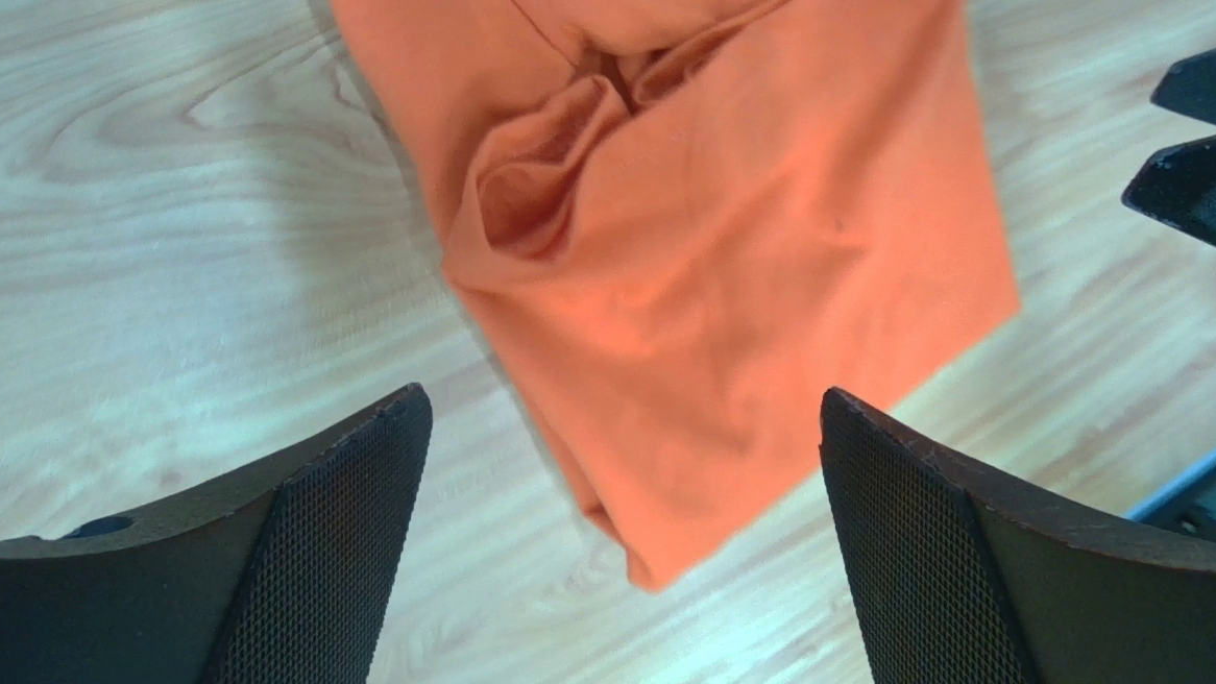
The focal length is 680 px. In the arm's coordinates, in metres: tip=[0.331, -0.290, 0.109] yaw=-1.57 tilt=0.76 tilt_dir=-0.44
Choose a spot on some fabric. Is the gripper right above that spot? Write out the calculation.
Fabric: at (680, 101)
Where the gripper would land: (527, 320)
Error right in the picture ≈ 0.054 m
Error up in the picture ≈ 0.074 m
Picture right, in the arm's axes = (cos(yaw), sin(yaw)) = (cos(-1.57), sin(-1.57)) = (0.001, -1.000)
Picture up, in the arm's axes = (-sin(yaw), cos(yaw)) = (1.000, 0.001)
Move = error right · picture right + error up · picture up = 0.054 · (0.001, -1.000) + 0.074 · (1.000, 0.001) = (0.074, -0.054) m
Goal = tip + move = (0.331, -0.290) + (0.074, -0.054) = (0.405, -0.344) m
Distance to move = √(0.074² + (-0.054)²) = 0.092 m
Lined up (within 0.02 m)? 0.092 ≥ 0.02, so no
